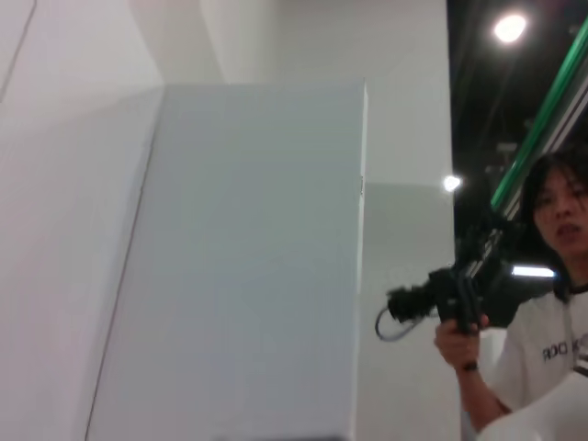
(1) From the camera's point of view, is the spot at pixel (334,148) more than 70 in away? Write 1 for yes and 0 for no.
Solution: 0
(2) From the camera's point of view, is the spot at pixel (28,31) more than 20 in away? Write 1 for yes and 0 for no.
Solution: 1
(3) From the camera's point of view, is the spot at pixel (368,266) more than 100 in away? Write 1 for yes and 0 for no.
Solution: 0
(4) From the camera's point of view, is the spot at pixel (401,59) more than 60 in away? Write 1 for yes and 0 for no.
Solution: 1
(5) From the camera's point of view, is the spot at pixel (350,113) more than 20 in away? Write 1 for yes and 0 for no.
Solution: 1
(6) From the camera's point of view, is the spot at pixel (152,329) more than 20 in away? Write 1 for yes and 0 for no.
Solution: 1
